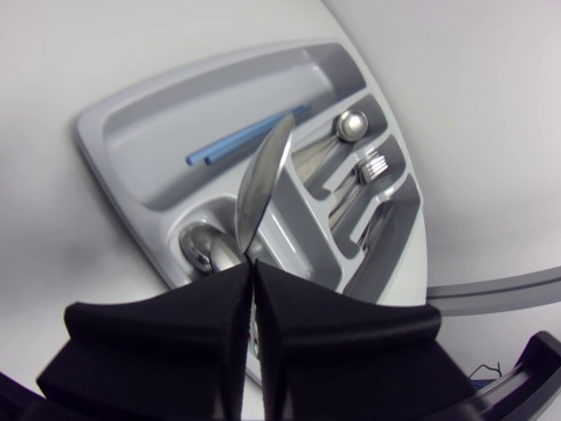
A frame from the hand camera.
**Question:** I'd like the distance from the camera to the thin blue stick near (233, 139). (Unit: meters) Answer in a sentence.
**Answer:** The thin blue stick near (233, 139) sits about 0.225 m away.

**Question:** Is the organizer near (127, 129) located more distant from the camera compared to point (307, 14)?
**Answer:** No

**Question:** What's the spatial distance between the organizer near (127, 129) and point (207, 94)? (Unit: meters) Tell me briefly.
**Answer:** Somewhere around 0.082 m.

